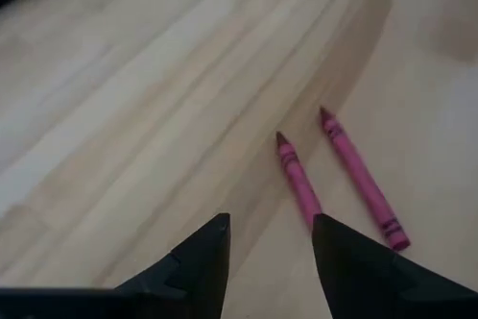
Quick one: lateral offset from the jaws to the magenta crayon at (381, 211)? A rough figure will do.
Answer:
Right: 6 cm.
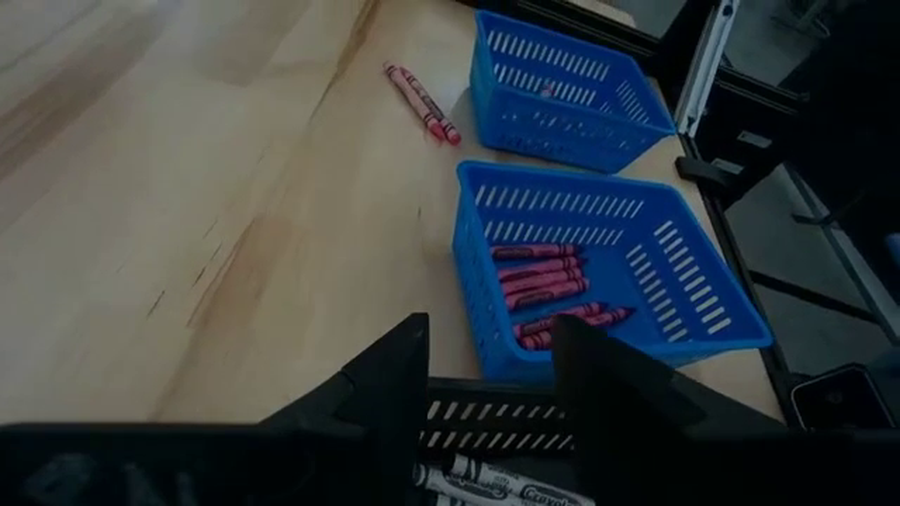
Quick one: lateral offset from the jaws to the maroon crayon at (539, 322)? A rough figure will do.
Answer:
Right: 4 cm.
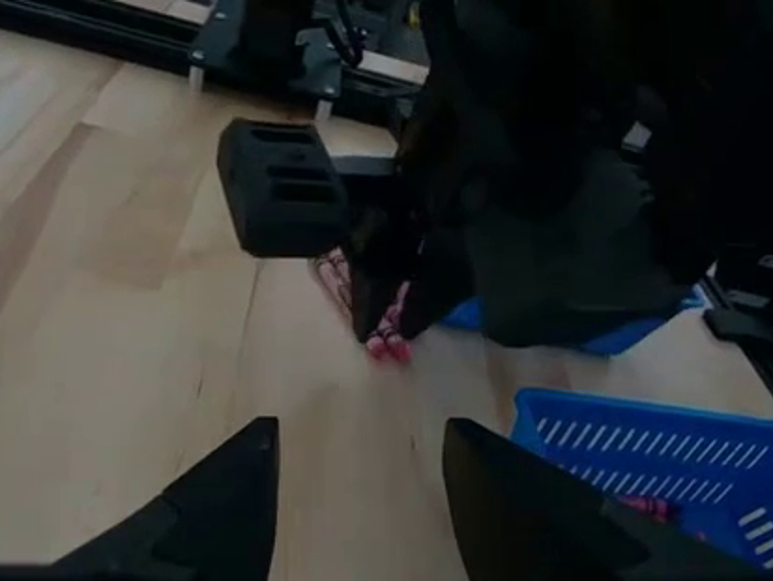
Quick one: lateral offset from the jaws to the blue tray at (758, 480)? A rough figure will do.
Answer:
Right: 20 cm.
